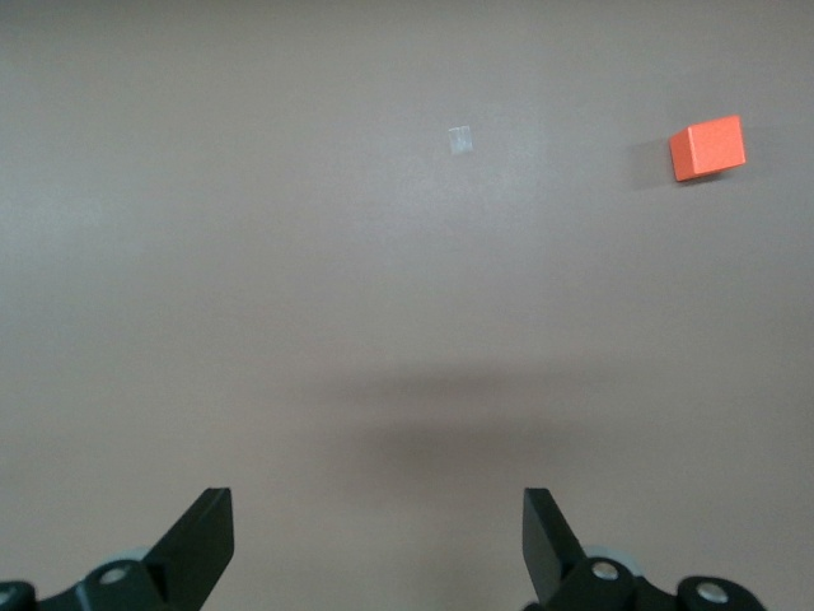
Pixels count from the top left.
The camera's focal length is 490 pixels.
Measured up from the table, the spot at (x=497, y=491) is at 0 cm.
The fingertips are 43 cm off the table.
